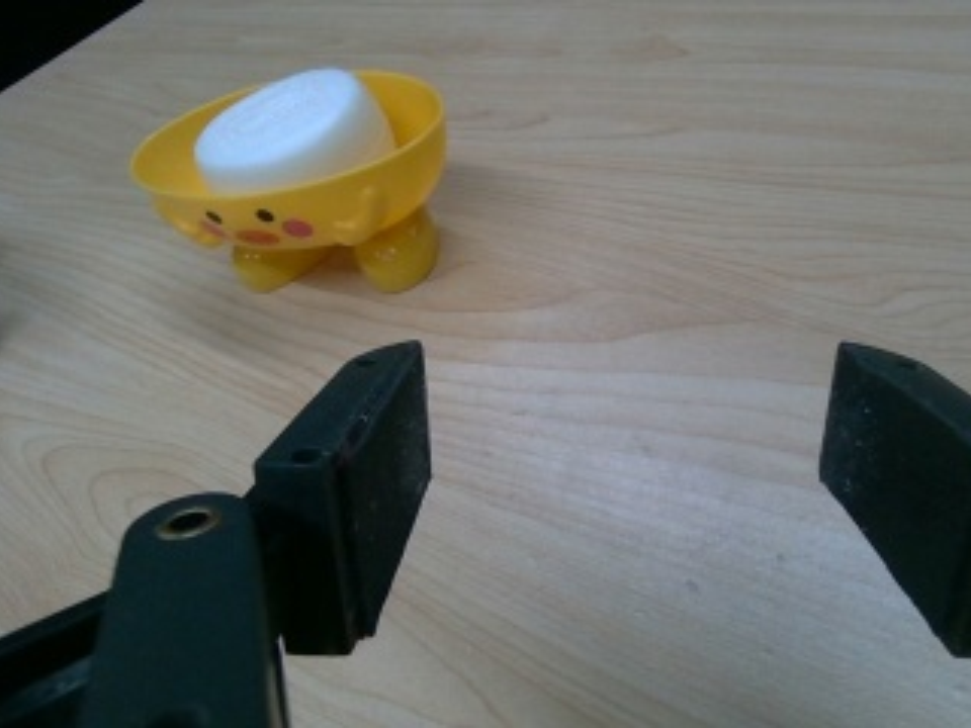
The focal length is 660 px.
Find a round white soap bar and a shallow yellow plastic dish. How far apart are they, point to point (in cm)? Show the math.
Round white soap bar: at (307, 128), depth: about 21.5 cm
Shallow yellow plastic dish: at (356, 207), depth: about 21.5 cm
Gap in the image plane: about 3.0 cm
Depth gap = 21.5 - 21.5 = 0.0 cm
Distance = sqrt(gap in the image plane^2 + depth gap^2) = sqrt(3.0^2 + 0.0^2) = 3.0 cm
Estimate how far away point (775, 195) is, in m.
0.243
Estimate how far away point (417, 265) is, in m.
0.248
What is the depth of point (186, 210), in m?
0.224
